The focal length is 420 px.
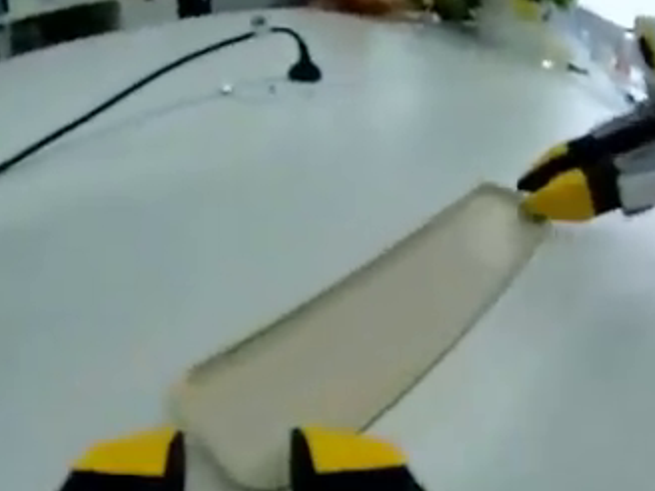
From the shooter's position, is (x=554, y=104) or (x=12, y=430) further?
(x=554, y=104)

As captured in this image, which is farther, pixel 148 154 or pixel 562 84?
pixel 562 84

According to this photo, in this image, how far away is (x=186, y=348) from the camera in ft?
0.497

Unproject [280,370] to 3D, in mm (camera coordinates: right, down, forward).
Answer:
(-16, 46, 150)

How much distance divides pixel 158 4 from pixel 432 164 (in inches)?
102.27

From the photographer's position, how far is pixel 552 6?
737 millimetres

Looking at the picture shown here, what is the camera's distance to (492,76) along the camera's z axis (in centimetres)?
56.1

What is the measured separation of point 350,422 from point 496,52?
0.835 m

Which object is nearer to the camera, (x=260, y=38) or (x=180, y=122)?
(x=180, y=122)

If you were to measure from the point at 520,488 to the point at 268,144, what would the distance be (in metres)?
0.262

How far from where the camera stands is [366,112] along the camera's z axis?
0.367 meters

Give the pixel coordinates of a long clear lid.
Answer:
(360, 342)

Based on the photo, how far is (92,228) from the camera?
0.203 m

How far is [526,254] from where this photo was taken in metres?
0.223

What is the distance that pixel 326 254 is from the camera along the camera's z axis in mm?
206

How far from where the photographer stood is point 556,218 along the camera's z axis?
237 mm

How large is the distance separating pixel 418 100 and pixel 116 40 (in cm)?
58.5

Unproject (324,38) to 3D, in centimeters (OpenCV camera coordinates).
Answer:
(0.8, -34.7, 64.7)
